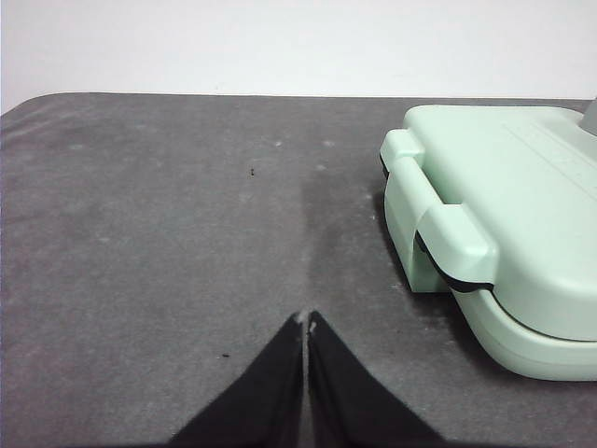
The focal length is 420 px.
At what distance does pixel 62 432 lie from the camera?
21.2 cm

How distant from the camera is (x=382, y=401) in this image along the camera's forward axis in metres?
0.076

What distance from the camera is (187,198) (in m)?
0.405

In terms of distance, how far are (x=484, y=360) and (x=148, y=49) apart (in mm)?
616

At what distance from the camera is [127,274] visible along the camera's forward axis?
0.311m

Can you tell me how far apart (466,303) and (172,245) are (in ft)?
0.737

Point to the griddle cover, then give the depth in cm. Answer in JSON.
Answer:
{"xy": [504, 225], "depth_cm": 22.4}

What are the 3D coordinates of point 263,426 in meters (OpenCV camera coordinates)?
(-0.007, 0.033, 0.070)

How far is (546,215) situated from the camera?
0.230 m

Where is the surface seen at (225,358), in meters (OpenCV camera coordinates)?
(-0.048, 0.080, 0.253)

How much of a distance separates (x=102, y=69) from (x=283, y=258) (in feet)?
1.645

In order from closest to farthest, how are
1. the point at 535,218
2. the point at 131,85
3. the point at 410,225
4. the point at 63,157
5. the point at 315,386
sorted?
the point at 315,386 → the point at 535,218 → the point at 410,225 → the point at 63,157 → the point at 131,85

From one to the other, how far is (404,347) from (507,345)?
65 millimetres

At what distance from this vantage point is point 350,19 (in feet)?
2.069

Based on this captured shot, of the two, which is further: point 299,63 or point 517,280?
point 299,63

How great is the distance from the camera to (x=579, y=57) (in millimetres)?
680

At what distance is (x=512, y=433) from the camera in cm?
21.8

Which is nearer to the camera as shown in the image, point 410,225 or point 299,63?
point 410,225
